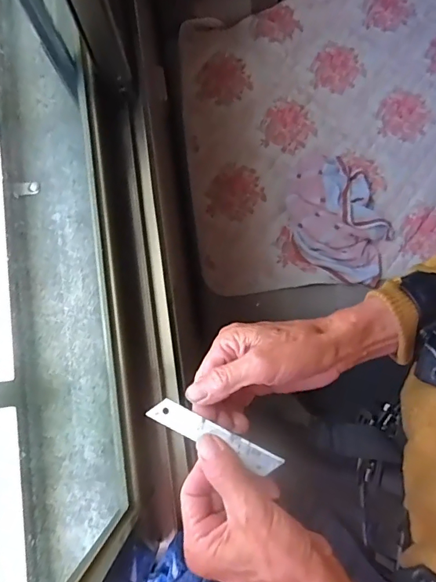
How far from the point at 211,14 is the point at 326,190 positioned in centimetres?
57.9

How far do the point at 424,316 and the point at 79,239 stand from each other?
1.368 ft

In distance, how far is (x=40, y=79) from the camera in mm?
616

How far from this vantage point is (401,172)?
1.061 meters

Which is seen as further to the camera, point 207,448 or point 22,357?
point 22,357

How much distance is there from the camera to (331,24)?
1.176 meters

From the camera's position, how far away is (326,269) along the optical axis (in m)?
0.989

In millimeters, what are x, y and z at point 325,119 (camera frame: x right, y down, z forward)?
(261, -416, 1084)

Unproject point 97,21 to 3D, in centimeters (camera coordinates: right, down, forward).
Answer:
(-12.4, -27.5, 45.6)

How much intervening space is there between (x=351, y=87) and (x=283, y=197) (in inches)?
13.02

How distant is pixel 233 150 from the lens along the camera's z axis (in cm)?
103.5

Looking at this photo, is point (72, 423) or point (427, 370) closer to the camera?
point (427, 370)

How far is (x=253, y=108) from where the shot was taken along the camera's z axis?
1.078 metres

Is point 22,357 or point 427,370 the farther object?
point 22,357

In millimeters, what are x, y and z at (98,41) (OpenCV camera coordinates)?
(-128, -269, 481)

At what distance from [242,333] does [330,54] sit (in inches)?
40.35

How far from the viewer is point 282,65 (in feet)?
3.746

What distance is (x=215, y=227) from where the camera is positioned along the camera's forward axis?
99.6cm

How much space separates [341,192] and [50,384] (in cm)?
72.5

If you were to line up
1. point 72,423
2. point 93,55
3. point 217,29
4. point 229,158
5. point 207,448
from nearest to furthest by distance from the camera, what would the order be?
point 207,448 → point 93,55 → point 72,423 → point 229,158 → point 217,29

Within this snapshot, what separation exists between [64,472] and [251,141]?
0.808 meters

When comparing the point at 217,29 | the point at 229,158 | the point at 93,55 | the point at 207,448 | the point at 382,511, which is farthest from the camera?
the point at 217,29

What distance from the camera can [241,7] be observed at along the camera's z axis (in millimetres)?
1159
